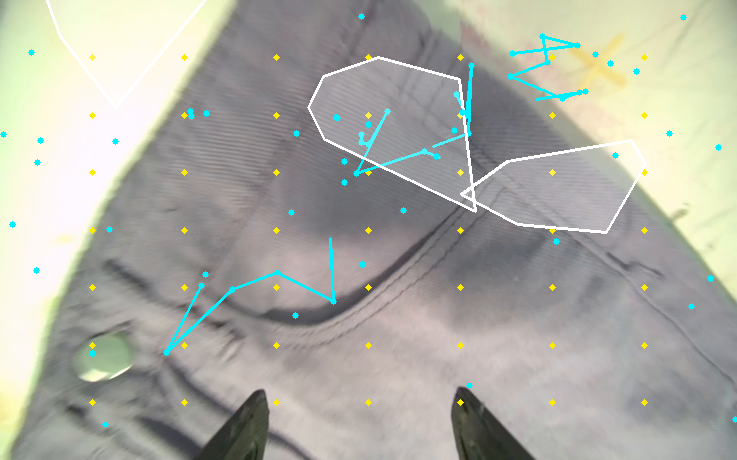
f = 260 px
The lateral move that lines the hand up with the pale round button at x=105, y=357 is thirteen centimetres left.
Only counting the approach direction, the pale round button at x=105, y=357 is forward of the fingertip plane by three centimetres.
